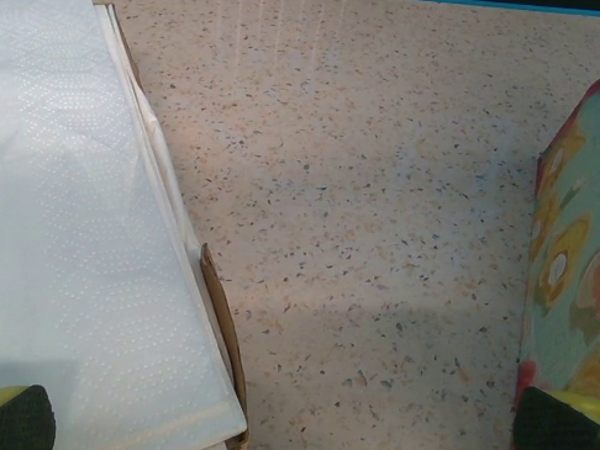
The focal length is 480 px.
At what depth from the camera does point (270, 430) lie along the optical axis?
0.530 feet

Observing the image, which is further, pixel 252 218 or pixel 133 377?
pixel 252 218

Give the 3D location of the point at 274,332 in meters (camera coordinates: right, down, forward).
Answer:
(-0.010, 0.042, 0.186)

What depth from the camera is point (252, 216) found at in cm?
22.3

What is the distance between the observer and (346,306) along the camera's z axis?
199 mm

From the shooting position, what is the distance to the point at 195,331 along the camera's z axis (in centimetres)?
11.4

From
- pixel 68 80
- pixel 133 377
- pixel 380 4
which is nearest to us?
pixel 133 377

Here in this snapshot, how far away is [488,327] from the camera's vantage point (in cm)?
20.2

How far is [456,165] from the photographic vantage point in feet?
0.882

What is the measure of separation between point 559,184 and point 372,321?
11.3cm

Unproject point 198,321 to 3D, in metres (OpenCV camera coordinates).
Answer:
(-0.025, 0.024, 0.116)

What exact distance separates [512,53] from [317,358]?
0.970ft

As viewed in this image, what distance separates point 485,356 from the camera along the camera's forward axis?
193 mm

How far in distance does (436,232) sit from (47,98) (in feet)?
0.574

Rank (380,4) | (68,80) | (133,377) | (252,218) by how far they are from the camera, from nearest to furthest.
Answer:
(133,377), (68,80), (252,218), (380,4)

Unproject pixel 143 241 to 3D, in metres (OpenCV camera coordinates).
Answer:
(-0.042, 0.004, 0.129)

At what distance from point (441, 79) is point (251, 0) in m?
0.153

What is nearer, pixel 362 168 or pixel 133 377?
pixel 133 377

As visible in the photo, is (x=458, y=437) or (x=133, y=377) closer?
(x=133, y=377)

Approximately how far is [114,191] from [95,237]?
17 mm

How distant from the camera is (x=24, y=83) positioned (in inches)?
6.48

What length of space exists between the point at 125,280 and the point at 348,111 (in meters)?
0.200

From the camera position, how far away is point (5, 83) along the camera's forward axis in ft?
0.535
